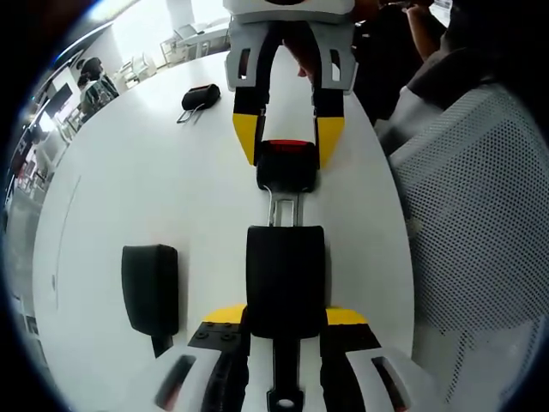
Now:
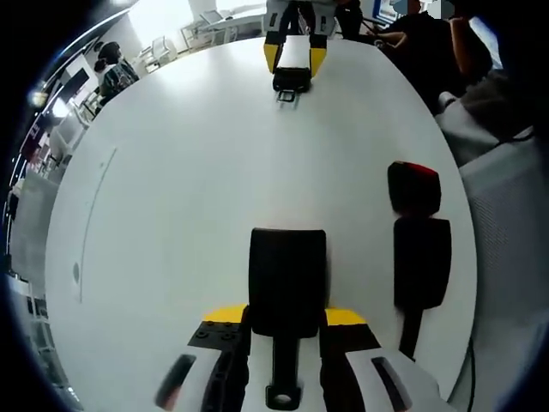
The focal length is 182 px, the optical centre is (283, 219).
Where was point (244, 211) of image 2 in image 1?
[139, 220]
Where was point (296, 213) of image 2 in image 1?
[171, 219]
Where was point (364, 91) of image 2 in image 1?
[278, 89]
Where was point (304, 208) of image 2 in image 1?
[177, 214]
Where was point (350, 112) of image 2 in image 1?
hidden
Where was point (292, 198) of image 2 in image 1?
[170, 206]
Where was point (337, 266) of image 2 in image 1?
[198, 270]
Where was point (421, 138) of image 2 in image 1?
hidden
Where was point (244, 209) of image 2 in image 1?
[139, 219]
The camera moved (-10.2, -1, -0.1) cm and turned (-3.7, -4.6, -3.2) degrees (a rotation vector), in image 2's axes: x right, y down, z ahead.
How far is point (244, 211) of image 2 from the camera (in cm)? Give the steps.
Match in image 1: (139, 220)
Lens distortion: too large to triangulate
Estimated depth: about 15.6 cm
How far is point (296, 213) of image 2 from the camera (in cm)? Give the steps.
Match in image 1: (171, 219)
Lens distortion: too large to triangulate
Estimated depth: about 15.3 cm
